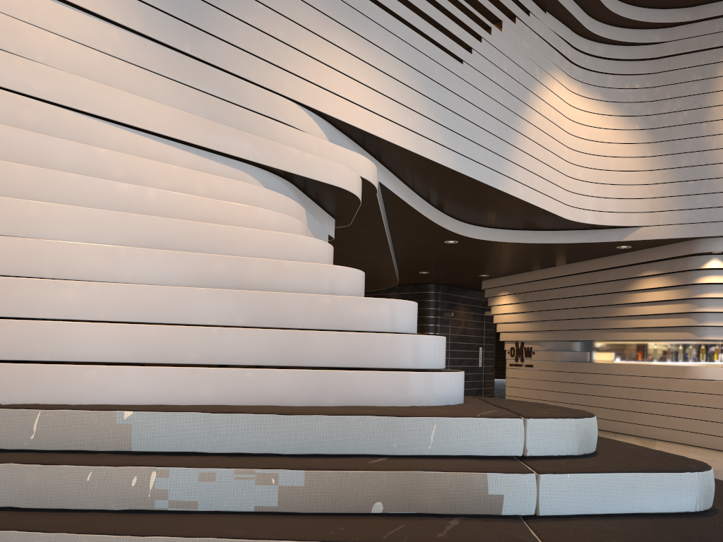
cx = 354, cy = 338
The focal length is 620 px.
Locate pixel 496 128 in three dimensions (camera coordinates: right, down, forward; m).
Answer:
(1.46, -2.16, 6.40)

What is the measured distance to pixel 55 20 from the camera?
3.10m

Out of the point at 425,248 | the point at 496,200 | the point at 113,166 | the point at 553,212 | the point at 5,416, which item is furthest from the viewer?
the point at 425,248

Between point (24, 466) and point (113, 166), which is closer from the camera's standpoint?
point (24, 466)

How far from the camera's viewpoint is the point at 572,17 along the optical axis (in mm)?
7442

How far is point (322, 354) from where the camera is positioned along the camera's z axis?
2946mm

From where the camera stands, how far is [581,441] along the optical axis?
8.73 ft

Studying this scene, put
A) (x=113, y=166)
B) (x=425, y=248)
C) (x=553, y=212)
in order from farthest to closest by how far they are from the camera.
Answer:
(x=425, y=248)
(x=553, y=212)
(x=113, y=166)

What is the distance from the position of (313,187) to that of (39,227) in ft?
7.08

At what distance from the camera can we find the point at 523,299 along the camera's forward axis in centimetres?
1166

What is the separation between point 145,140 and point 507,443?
2.50m

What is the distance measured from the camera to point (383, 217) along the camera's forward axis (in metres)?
6.48

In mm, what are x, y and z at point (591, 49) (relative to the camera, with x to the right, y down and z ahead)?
(3026, -3685, 7945)

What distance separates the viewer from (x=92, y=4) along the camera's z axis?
323cm

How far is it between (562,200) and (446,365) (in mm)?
6525

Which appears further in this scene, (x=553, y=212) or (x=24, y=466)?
(x=553, y=212)

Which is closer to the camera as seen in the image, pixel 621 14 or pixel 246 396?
pixel 246 396

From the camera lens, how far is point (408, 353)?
3066 millimetres

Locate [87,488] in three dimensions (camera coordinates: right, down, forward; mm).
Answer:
(-958, 540, 2232)

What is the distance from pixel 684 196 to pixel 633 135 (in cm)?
103

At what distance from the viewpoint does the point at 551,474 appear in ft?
7.71

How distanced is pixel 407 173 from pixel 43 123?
12.0 feet

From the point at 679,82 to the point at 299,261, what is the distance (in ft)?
22.7
